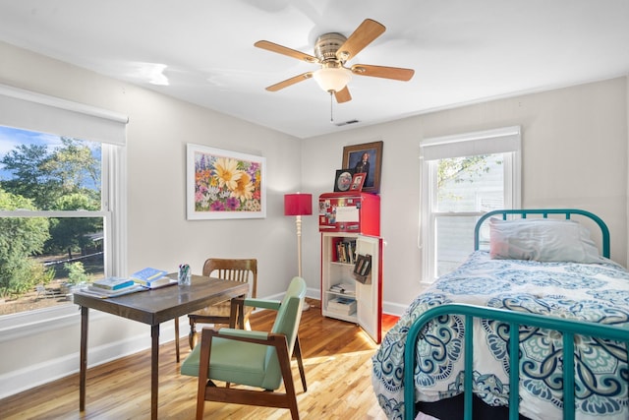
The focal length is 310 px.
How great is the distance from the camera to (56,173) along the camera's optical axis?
2385 millimetres

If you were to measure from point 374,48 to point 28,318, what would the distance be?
3.07 metres

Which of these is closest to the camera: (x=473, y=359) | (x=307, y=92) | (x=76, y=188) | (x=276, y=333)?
(x=473, y=359)

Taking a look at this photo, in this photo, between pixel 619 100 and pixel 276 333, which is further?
pixel 619 100

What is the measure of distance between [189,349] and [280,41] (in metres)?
2.63

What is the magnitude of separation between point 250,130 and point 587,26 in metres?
3.10

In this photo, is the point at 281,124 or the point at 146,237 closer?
the point at 146,237

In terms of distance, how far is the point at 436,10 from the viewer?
1.75 metres

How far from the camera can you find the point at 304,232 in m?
4.52

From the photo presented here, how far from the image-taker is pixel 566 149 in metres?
2.79

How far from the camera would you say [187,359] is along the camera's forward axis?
5.51 feet

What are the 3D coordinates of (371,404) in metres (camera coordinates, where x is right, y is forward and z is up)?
(0.37, 2.00, -1.25)

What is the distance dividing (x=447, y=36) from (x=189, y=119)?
2.42 m

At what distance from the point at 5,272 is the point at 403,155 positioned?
368cm

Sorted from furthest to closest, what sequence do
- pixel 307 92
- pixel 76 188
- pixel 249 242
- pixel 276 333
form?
pixel 249 242
pixel 307 92
pixel 76 188
pixel 276 333

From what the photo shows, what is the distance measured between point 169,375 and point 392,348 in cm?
191

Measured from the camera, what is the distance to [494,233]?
254cm

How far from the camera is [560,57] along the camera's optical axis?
89.7 inches

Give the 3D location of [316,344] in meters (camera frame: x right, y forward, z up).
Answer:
(0.02, 2.92, -1.26)

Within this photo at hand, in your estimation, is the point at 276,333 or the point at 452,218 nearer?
the point at 276,333

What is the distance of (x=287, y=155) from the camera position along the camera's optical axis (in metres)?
4.34

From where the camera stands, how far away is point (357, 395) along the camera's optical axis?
2.10m

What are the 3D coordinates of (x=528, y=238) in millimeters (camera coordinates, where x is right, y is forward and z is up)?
(1643, 2402, -219)
